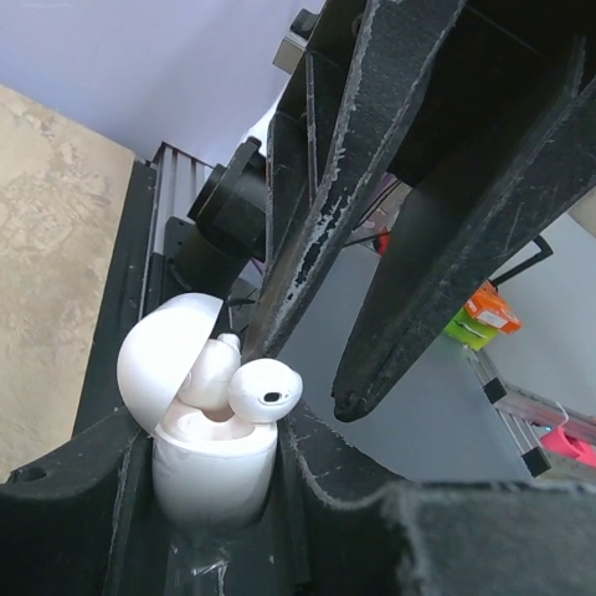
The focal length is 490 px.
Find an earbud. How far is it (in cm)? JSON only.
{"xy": [265, 388], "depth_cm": 9.2}
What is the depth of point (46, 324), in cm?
35.9
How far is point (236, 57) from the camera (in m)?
0.620
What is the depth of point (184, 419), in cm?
9.1
